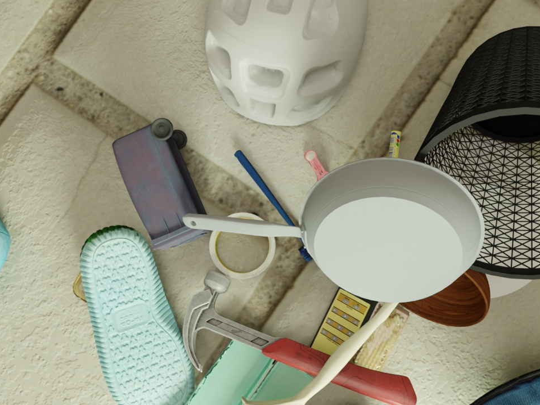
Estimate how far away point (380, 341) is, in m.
0.685
